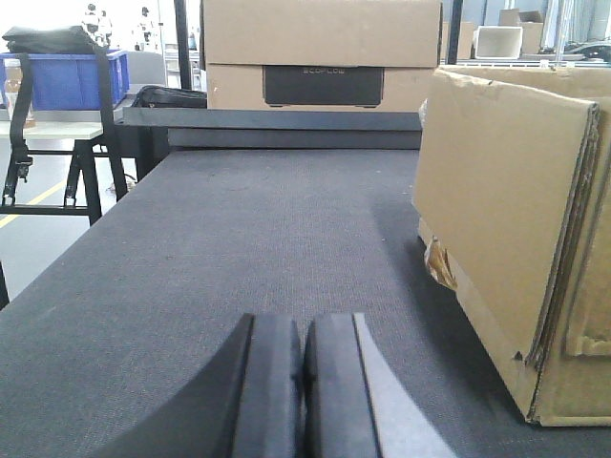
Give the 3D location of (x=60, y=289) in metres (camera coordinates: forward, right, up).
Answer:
(0.466, -0.230, -0.081)

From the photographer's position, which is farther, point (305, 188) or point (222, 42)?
point (222, 42)

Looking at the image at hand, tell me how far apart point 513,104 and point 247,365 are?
0.295 m

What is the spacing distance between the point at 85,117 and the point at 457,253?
4.761 feet

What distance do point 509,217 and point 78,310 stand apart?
0.365 metres

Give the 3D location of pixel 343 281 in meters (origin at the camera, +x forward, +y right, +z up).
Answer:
(0.477, 0.049, -0.074)

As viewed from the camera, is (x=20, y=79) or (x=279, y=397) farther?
(x=20, y=79)

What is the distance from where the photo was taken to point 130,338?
38.6 cm

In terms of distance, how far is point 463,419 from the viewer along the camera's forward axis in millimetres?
306

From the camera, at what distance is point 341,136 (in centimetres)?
104.3

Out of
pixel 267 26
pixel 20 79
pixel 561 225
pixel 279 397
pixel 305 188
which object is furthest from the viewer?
pixel 20 79

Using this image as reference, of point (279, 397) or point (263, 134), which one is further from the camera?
point (263, 134)

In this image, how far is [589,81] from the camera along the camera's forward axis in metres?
0.538

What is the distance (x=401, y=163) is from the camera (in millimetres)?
933

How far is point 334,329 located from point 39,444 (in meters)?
0.281

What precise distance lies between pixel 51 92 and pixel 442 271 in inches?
57.81

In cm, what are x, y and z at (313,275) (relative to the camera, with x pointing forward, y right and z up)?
(48.8, 1.9, -7.0)

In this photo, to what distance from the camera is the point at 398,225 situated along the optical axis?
0.617 metres

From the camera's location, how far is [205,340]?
382 millimetres

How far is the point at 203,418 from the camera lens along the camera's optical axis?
0.069m

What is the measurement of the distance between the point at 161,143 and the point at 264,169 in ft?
1.688

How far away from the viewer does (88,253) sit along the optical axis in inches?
21.49

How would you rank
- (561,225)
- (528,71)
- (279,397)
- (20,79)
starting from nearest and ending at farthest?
(279,397)
(561,225)
(528,71)
(20,79)
